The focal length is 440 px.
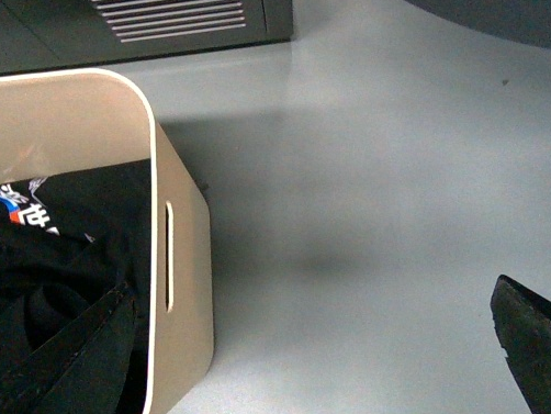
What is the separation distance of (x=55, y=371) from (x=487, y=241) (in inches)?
19.14

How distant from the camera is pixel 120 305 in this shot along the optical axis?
0.300 ft

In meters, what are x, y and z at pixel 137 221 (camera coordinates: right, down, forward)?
(-0.131, 0.013, 0.412)

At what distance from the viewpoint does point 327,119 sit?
1.706 feet

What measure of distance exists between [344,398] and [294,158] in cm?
26.3

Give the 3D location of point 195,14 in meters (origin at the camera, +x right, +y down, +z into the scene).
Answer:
(-0.088, -0.212, 0.471)

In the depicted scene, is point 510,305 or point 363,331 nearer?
point 510,305

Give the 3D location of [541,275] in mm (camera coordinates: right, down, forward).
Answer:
(281, 72, 467)

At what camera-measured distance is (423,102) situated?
0.52 metres

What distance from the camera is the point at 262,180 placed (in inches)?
19.97

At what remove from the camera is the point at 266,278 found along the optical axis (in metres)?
0.48

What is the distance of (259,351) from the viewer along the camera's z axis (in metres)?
0.47

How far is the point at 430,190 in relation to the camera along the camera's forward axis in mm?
495

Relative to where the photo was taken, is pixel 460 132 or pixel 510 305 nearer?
pixel 510 305

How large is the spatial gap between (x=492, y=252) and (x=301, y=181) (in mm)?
220

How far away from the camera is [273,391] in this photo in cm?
45.8

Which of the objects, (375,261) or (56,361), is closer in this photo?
(56,361)

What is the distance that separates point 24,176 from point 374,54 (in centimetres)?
42.3

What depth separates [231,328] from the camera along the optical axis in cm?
47.3

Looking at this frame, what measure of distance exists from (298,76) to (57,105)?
0.30 metres

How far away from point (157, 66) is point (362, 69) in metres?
0.26
